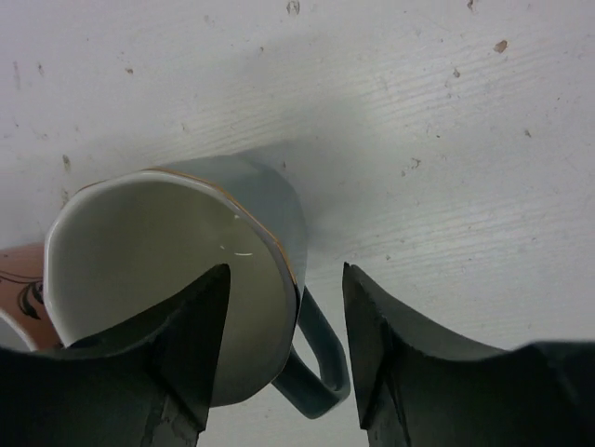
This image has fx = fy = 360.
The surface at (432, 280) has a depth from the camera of 0.22 meters.
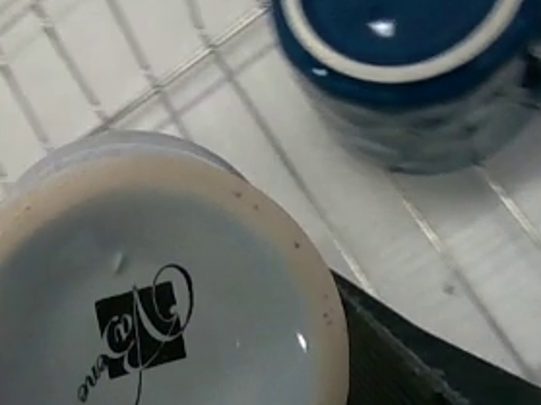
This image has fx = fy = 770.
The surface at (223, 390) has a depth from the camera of 0.11 meters.
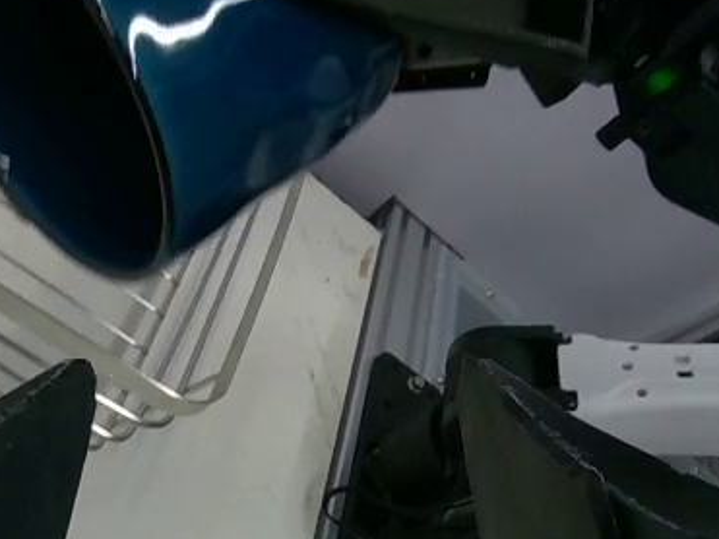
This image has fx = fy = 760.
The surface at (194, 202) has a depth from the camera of 0.15 meters.
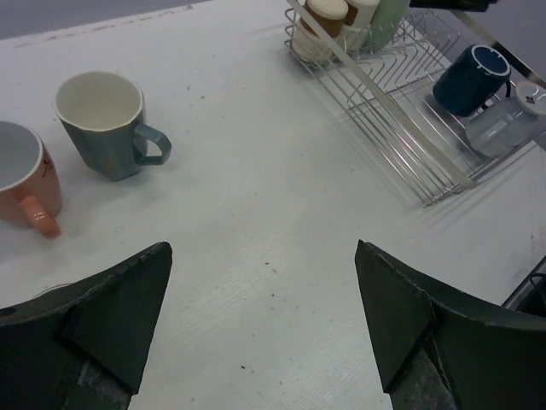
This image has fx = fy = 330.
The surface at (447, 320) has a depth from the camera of 0.07 meters.
